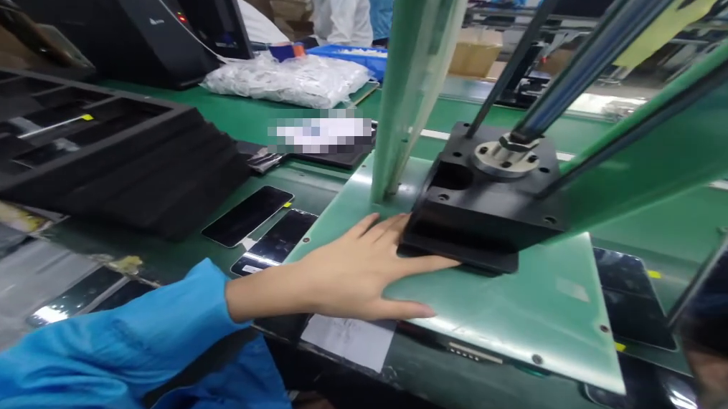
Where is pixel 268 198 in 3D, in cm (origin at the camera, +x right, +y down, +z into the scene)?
(-18.1, -1.4, 42.3)

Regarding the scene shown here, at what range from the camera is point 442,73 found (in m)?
0.179

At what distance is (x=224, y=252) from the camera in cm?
35.1

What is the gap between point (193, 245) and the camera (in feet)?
1.175

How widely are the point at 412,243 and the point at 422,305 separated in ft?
0.230

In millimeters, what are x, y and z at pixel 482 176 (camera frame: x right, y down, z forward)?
(97, -30, 185)

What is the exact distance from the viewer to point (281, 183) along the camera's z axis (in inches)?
17.85

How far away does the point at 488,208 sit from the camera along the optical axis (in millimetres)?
160

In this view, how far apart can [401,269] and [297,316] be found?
19.1 cm

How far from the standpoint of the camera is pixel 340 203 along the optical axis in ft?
0.932

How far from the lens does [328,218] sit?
10.53 inches

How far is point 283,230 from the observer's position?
0.380 metres

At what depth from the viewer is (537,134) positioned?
0.156 m

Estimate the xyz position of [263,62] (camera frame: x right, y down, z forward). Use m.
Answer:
(-0.351, -0.659, 0.802)
